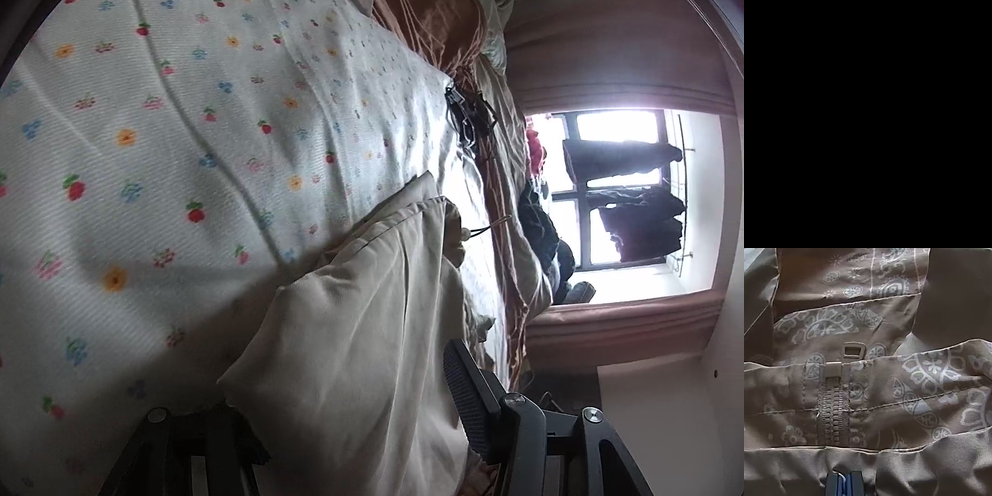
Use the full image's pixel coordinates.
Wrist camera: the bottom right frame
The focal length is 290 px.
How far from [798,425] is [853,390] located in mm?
29

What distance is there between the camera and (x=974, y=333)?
125 millimetres

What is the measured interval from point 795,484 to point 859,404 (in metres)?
0.043

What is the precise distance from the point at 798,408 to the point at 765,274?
3.64 inches

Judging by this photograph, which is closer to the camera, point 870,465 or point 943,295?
point 870,465

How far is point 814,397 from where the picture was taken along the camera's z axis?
12.7 centimetres

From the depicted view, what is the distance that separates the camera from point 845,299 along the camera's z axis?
165 mm

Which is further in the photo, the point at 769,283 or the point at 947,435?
the point at 769,283

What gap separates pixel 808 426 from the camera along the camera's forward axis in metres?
0.124

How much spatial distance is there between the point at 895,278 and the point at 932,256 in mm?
30

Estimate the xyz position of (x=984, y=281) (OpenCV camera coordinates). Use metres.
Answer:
(0.055, -0.043, 0.126)

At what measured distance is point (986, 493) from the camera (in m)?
0.089

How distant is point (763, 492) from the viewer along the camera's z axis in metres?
0.118

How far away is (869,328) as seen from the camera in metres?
0.152

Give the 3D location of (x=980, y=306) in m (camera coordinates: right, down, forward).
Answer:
(0.052, -0.031, 0.126)

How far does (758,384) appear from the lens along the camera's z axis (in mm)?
135
